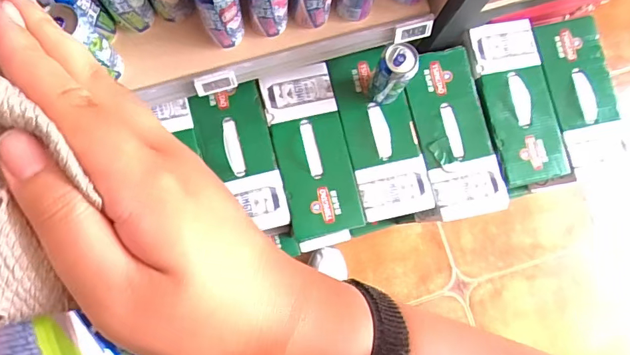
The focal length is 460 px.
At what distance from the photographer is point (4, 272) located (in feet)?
0.515

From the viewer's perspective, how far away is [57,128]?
160 mm

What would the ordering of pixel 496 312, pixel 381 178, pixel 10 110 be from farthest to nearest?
pixel 496 312, pixel 381 178, pixel 10 110

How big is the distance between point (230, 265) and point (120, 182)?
52mm

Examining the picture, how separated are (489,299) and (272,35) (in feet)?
3.501

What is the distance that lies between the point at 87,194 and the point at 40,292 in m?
0.040

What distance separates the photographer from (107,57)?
28.05 inches

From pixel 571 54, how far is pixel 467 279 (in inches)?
28.96

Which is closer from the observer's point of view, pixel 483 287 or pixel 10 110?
pixel 10 110

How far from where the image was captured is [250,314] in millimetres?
185

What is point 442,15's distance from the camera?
855 mm

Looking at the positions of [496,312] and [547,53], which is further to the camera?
[496,312]

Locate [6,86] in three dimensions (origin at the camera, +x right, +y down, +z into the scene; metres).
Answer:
(-0.104, -0.031, 0.155)

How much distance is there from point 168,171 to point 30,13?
3.32 inches

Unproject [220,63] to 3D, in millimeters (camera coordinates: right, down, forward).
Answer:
(-164, -197, 800)

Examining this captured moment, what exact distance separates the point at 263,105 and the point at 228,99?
6.8 centimetres

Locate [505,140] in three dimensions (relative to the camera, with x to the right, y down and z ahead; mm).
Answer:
(386, -75, 936)

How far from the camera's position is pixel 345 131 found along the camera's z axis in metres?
0.920

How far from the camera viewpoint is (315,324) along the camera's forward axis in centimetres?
20.1

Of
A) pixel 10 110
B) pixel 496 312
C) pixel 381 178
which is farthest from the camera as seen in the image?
pixel 496 312

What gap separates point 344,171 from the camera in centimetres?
90.1

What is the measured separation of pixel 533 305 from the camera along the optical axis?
1.409 meters

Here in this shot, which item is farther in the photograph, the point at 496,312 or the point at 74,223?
the point at 496,312
